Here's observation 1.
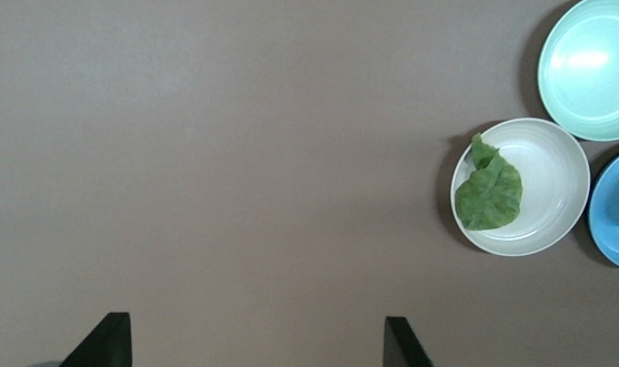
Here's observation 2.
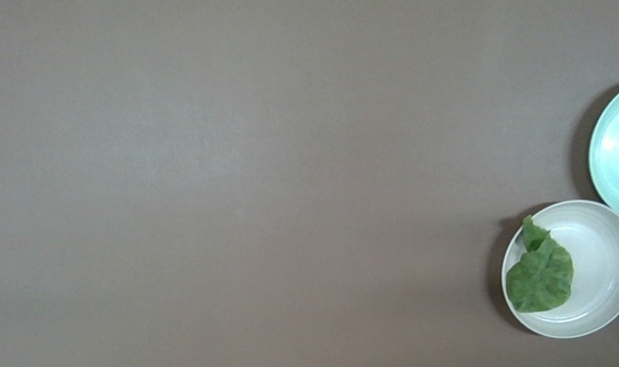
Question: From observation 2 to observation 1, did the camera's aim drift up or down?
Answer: down

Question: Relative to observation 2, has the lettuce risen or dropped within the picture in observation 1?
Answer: risen

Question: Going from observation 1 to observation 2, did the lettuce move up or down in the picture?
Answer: down

